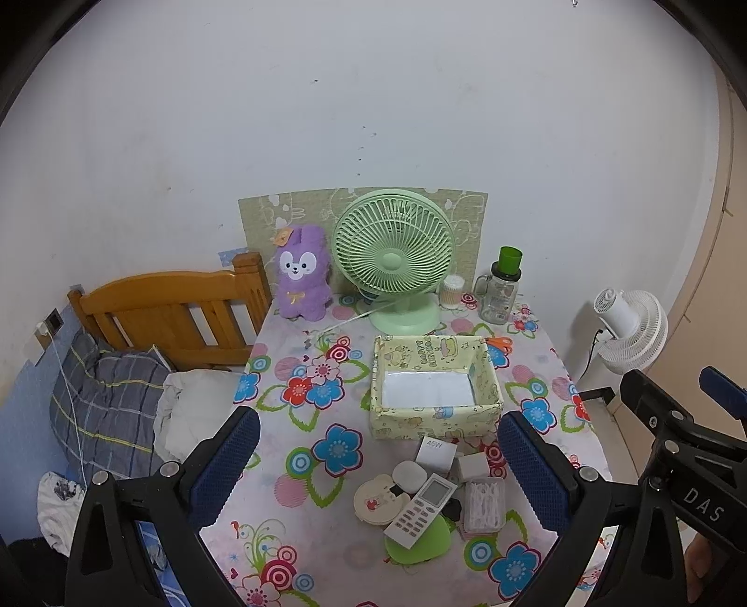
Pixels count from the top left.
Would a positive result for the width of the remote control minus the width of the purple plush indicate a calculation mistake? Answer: yes
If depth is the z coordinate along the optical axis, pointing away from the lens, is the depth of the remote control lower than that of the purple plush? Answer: yes
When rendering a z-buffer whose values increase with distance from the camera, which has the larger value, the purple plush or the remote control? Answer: the purple plush
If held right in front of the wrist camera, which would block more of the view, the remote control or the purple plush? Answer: the purple plush
